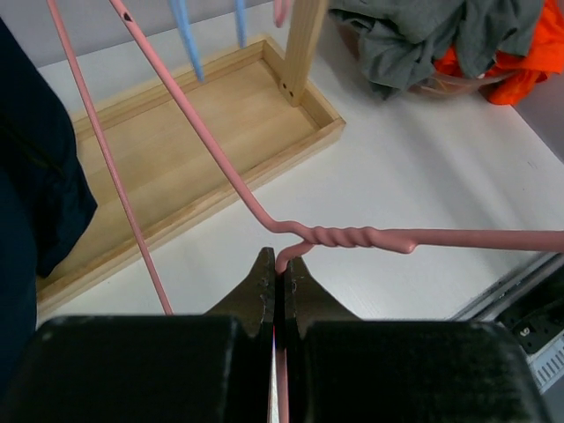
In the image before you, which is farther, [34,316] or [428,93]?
[428,93]

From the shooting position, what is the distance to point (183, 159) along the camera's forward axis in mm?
557

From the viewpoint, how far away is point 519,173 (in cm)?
65.2

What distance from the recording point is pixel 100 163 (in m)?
0.533

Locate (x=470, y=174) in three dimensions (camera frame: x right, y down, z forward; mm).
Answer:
(343, -70, 634)

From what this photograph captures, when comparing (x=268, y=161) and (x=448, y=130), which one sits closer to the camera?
(x=268, y=161)

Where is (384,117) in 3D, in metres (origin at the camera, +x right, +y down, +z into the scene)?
(0.189, -0.179, 0.654)

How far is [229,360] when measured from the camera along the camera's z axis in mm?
36

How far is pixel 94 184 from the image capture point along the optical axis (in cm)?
52.0

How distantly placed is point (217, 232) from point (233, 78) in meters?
0.294

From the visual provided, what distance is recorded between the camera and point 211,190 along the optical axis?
0.503 m

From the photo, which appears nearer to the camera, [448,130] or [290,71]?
[290,71]

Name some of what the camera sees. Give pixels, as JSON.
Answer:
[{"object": "bare pink hanger", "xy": [352, 238]}]

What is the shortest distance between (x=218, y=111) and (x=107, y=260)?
1.007 feet

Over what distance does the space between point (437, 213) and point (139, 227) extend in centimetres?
48.7

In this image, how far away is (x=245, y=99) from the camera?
2.024 ft

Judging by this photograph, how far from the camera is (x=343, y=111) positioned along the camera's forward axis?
2.119 ft

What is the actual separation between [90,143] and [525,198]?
76.8 centimetres
